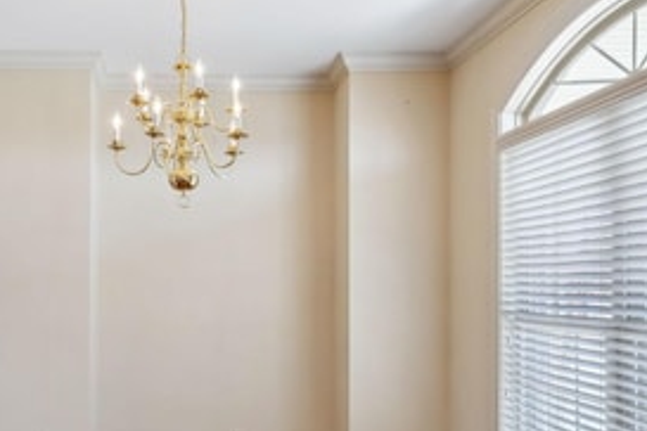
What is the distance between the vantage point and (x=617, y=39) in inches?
143

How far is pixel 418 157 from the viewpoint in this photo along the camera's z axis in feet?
16.8

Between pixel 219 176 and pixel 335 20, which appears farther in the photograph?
pixel 219 176

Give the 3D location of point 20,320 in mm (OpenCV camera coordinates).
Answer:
(-1950, 669, 4479)

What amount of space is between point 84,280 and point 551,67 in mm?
2894

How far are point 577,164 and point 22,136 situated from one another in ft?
10.5

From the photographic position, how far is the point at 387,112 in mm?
5128

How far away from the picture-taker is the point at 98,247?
5015 millimetres

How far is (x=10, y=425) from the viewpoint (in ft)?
14.4

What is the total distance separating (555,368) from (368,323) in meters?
1.39

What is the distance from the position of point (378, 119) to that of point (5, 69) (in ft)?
8.01

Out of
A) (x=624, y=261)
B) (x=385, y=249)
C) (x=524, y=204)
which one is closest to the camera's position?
(x=624, y=261)

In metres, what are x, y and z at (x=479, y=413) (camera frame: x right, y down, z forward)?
(0.90, 1.18, 4.52)

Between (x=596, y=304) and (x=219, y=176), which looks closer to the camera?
(x=596, y=304)

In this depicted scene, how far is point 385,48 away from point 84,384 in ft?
9.41

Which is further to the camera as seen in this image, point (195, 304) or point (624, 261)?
point (195, 304)

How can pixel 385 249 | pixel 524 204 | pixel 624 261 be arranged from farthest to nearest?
pixel 385 249 > pixel 524 204 > pixel 624 261

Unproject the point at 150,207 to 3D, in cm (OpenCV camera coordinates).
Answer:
(-124, -6, 518)

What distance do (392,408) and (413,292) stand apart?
771 millimetres

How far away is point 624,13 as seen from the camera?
3.57 metres

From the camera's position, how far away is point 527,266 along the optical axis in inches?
163

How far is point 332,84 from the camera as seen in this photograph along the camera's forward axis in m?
5.48

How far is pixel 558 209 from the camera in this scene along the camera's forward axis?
3851 millimetres
